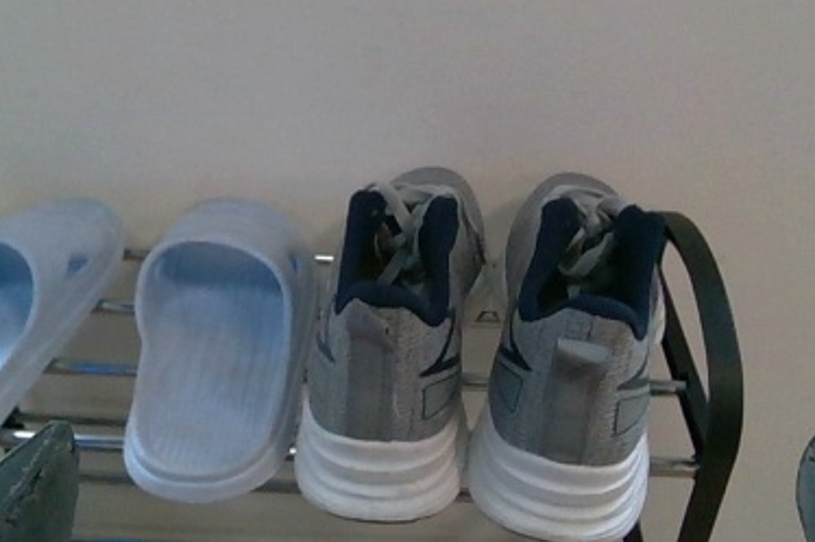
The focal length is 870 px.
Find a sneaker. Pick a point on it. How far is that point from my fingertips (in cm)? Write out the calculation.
Where the fingertips would meet: pixel (437, 454), depth ~ 10.0 cm
Sneaker: pixel (380, 447), depth ~ 40.0 cm
Forward = object depth - fingertip depth = 40.0 - 10.0 = 30.0 cm
Right of the fingertips ~ -0.3 cm
Down from the fingertips ~ 6.4 cm
Distance = sqrt(forward**2 + right**2 + down**2) = sqrt(30.0**2 + (-0.3)**2 + 6.4**2) = 30.7 cm
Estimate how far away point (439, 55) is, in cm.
53.2
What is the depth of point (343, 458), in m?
0.40
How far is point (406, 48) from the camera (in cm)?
53.0
